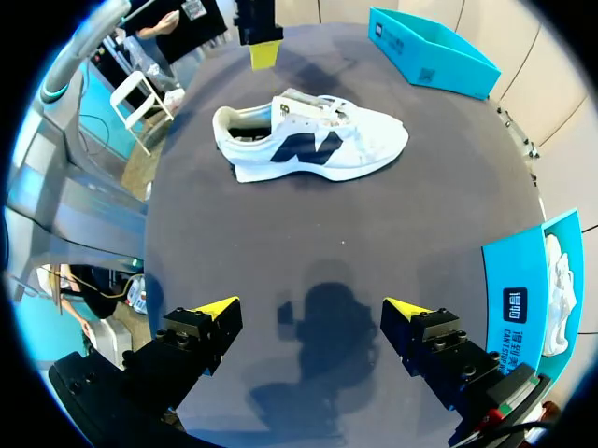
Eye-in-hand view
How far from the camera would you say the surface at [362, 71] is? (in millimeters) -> 366 millimeters
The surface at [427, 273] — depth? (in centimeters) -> 25.1 centimeters
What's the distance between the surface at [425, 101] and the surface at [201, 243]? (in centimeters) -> 55.5 centimeters
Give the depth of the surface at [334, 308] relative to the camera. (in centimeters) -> 25.3 centimeters
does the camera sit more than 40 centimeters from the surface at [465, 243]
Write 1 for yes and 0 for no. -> 0
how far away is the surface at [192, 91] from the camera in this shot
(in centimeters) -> 41.9 centimeters
